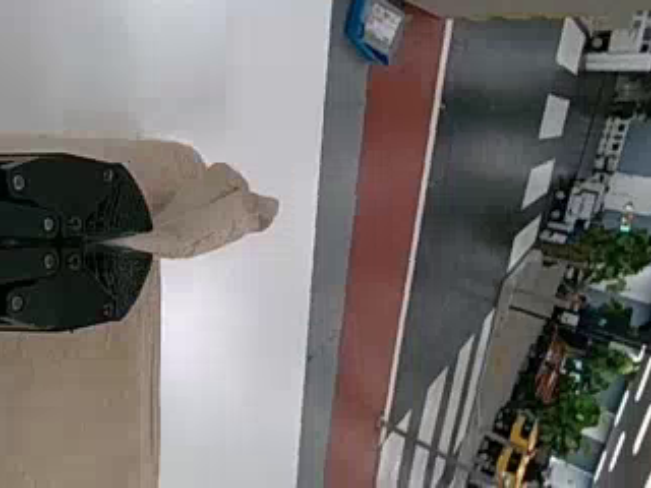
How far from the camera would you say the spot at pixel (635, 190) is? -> Approx. 1201.3 centimeters
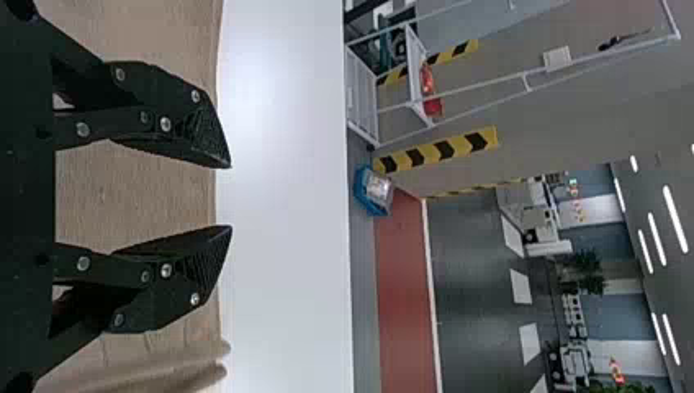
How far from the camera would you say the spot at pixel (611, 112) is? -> Approx. 172.7 centimeters
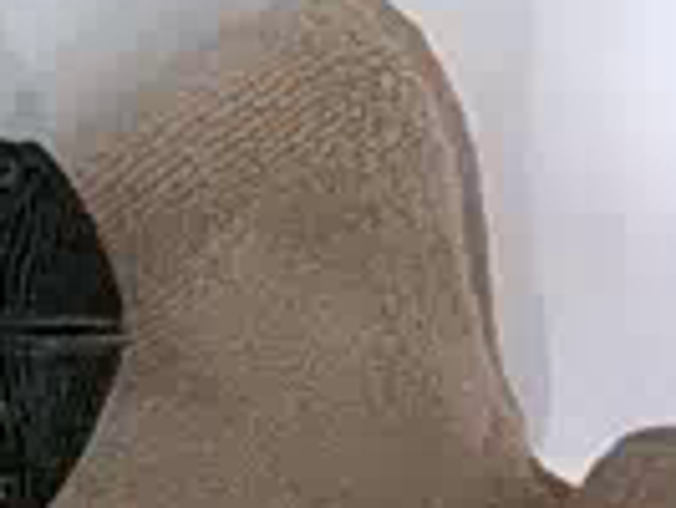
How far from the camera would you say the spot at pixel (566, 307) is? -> Approx. 38.0 centimeters
